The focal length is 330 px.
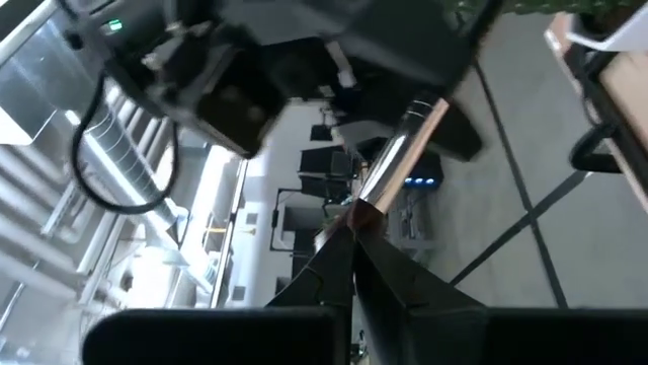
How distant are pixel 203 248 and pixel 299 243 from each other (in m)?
1.325

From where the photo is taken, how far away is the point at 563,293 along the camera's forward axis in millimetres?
1807

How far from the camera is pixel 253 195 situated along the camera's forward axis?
4767mm

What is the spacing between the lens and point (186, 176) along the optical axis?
376.7cm

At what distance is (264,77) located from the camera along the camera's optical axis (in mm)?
166

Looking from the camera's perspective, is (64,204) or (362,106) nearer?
(362,106)

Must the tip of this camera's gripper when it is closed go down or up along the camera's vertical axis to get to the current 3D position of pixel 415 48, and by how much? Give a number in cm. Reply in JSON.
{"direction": "up", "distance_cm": 5.9}

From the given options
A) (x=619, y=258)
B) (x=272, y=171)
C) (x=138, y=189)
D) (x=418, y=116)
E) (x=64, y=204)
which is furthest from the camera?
(x=272, y=171)

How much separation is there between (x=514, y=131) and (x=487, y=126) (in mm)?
441

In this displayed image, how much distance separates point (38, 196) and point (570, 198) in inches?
123.58

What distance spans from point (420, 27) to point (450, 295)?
0.240 feet

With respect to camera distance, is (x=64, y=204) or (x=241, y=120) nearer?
(x=241, y=120)

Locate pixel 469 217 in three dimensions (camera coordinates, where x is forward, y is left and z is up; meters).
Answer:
(3.035, -1.330, -0.292)

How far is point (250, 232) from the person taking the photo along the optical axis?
15.251ft

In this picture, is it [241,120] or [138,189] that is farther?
[138,189]

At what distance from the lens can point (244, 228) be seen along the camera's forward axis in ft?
15.239

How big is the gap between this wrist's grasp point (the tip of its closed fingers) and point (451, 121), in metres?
0.065

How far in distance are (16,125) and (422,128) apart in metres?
1.914

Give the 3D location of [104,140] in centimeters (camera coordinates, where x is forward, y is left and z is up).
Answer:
(206.9, 140.7, 28.9)

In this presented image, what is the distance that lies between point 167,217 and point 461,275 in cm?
284.6

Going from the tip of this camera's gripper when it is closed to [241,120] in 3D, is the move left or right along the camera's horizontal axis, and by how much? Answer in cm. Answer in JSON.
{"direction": "left", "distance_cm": 5.1}

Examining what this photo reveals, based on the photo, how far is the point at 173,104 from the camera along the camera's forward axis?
0.148 m

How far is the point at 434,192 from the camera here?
401.3 centimetres

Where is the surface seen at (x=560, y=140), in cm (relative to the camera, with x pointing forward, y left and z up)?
(188.2, -135.8, 26.3)

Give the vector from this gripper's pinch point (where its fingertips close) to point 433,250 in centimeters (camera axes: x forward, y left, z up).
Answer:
(384.9, -129.3, -76.5)

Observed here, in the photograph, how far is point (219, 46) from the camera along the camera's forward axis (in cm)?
14.9

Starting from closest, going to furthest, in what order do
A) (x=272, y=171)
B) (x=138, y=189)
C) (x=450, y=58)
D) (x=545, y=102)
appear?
(x=450, y=58) → (x=545, y=102) → (x=138, y=189) → (x=272, y=171)
